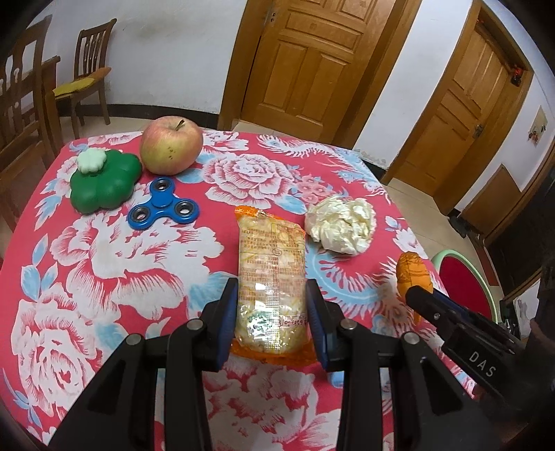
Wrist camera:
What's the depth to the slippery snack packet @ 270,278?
4.5 inches.
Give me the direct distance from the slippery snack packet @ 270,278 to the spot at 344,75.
64.5 inches.
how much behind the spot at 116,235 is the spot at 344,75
40.1 inches.
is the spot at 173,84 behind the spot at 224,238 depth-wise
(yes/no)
Yes.
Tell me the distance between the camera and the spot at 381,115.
46.1 inches.
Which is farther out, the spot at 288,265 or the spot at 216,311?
The spot at 288,265.
